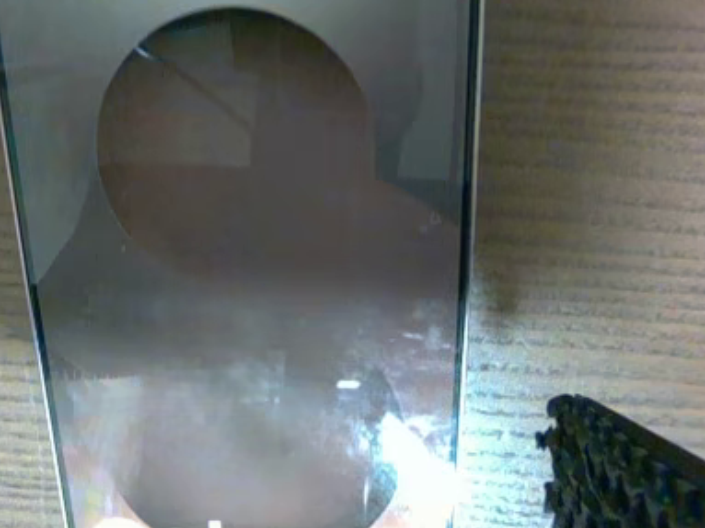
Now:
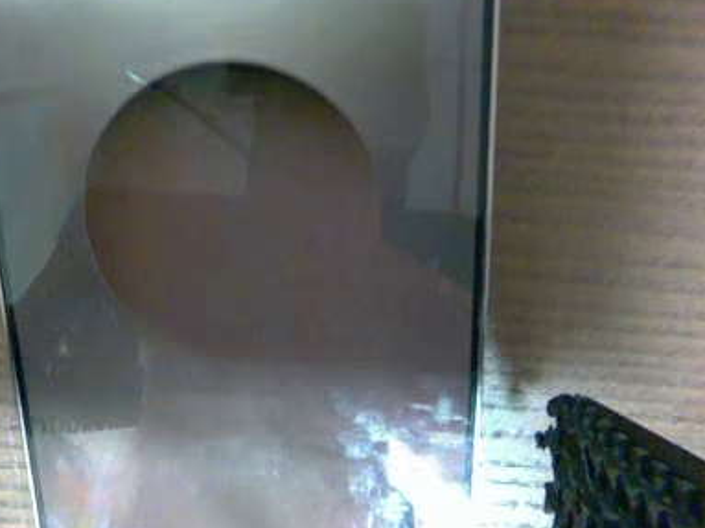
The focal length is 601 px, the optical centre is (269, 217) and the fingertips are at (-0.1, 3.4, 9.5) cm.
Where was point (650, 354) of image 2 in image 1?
[628, 289]
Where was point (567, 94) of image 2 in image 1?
[553, 41]
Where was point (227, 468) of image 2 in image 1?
[232, 397]
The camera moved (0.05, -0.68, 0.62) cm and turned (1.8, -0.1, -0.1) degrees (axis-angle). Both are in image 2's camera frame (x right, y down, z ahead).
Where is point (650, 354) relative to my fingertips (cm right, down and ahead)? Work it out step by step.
In image 1: (628, 289)
Lens distortion: small
With the camera's turn undone = (628, 289) rotated by (-1.8, 0.1, 0.1) degrees = (631, 309)
Shift in y = 309 - 354 = -45 px
Pixels from centre = 309 - 217 = 92 px
Depth = (focal length × move down - pixels from centre × move ahead) / shift = (601 × (-0.68) - 92 × 0.62) / (-45) = (-408.68 - 57.04) / (-45) = -465.72 / (-45) = 10.3 cm
Right of the camera = (x - centre x) × depth / focal length = (650 - 269) × 10.3 / 601 = 6.5 cm
Down from the camera = (y - centre y) × depth / focal length = (354 - 217) × 10.3 / 601 = 2.3 cm
Offset = (right, down, depth) - fingertips = (6.5, 2.3, 10.3) - (-0.1, 3.4, 9.5) = (6.6, -1.1, 0.8) cm
Between the fingers? no
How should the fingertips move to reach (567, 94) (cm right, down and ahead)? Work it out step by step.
In image 1: (553, 41)
Lens distortion: small
With the camera's turn undone = (553, 41) rotated by (-1.8, 0.1, 0.1) degrees = (552, 62)
Shift in y = 62 - 94 = -32 px
Pixels from centre = 62 - 217 = -155 px
Depth = (focal length × move down - pixels from centre × move ahead) / shift = (601 × (-0.68) - (-155) × 0.62) / (-32) = (-408.68 - (-96.1)) / (-32) = -312.58 / (-32) = 9.8 cm
Right of the camera = (x - centre x) × depth / focal length = (567 - 269) × 9.8 / 601 = 4.9 cm
Down from the camera = (y - centre y) × depth / focal length = (94 - 217) × 9.8 / 601 = -2.0 cm
Offset = (right, down, depth) - fingertips = (4.9, -2.0, 9.8) - (-0.1, 3.4, 9.5) = (5.0, -5.4, 0.3) cm
Between the fingers? no
